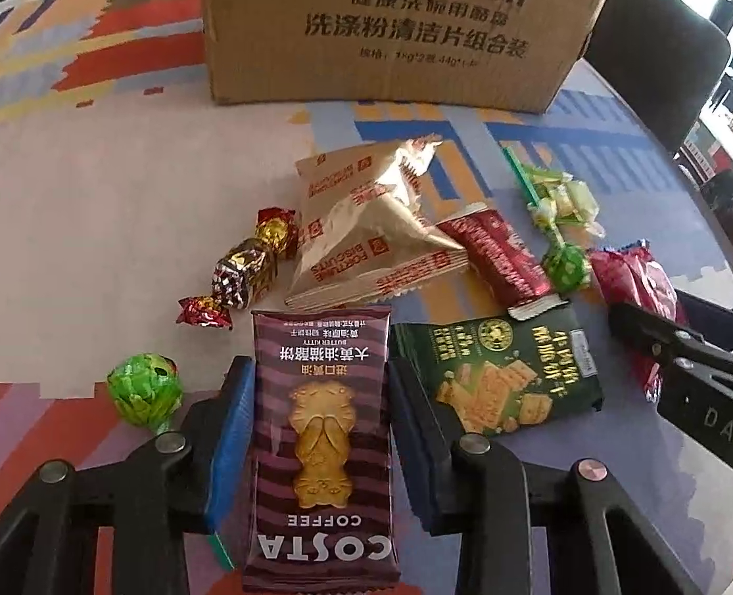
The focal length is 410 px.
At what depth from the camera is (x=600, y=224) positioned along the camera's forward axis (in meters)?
0.211

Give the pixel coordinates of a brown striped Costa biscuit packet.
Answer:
(320, 451)

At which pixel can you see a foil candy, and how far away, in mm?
(248,267), 139 mm

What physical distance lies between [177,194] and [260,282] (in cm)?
7.0

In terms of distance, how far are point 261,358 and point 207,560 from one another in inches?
2.91

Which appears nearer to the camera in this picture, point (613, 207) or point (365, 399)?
point (365, 399)

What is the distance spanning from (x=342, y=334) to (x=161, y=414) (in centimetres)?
6.3

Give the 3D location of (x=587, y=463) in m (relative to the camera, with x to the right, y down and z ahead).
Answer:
(0.048, 0.036, 0.072)

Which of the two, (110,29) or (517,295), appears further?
(110,29)

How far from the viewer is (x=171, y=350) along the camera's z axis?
0.138 meters

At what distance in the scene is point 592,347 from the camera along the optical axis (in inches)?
6.66

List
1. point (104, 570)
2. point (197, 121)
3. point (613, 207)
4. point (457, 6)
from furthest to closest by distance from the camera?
point (613, 207), point (197, 121), point (457, 6), point (104, 570)

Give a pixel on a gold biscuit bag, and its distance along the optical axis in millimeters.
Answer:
(366,228), 138 millimeters

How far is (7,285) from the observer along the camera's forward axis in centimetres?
13.2

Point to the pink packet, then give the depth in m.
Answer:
(632,280), 0.166 m

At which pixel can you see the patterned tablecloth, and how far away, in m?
[31, 228], 0.148 m

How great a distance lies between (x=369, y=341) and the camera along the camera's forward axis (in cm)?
12.3

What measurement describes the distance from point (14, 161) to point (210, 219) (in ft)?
0.489

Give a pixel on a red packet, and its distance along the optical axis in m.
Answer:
[501,254], 0.162 m

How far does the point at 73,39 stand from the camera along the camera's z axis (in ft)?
0.775

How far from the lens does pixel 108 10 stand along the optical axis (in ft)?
0.876

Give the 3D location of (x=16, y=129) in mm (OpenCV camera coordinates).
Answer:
(-231, -109, 176)

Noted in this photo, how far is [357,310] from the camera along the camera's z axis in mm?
128
